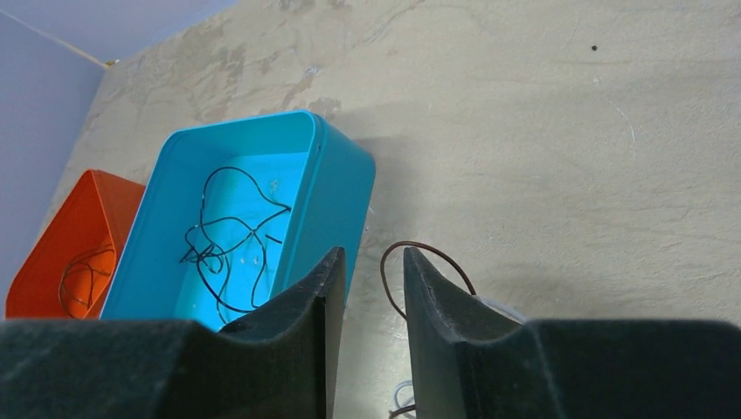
What is the depth of the blue bin at pixel (312, 170) relative to the orange tray at pixel (86, 233), as seen from the camera: farther or closer?
A) closer
B) farther
A
In comparison with the blue bin at pixel (312, 170), is the orange tray at pixel (86, 233) positioned left or right in the photo?
A) left
B) right
A
Relative to the photo, should the orange tray at pixel (86, 233) be pushed down or up so it arrives at the blue bin at pixel (312, 170)?
A) down
B) up
B
